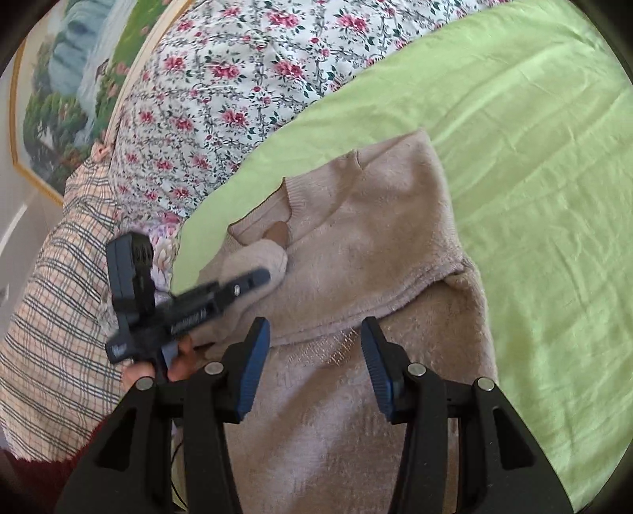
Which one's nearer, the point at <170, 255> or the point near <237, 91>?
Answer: The point near <237, 91>.
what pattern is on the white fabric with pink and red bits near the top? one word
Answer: Floral
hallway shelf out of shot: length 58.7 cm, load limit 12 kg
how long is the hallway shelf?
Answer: The hallway shelf is 58.7 cm long.
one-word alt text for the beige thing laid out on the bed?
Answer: Sweater
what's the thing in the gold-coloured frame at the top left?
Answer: a landscape picture
